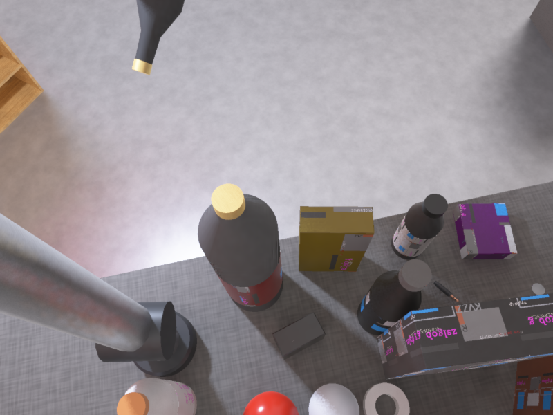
Q: Relative to the camera, is the coin @ [538, 289] nearer than the point at [429, 140]? (Y/N)
A: Y.
Q: The box @ [484, 232] and the bottle @ [393, 297]: which is further from the camera?
A: The box.
Q: Could you tell me how far apart the box @ [484, 232] and the coin @ [538, 289] really are? Measure in cm.
A: Approximately 11.6 cm.
Q: In this picture, how far from the camera is the point at [302, 180]? Measure in cm.
A: Approximately 163.4 cm.
Q: Please give distance of the point at [428, 254] from the bottle @ [393, 297]. Measure in cm.
A: Approximately 23.0 cm.
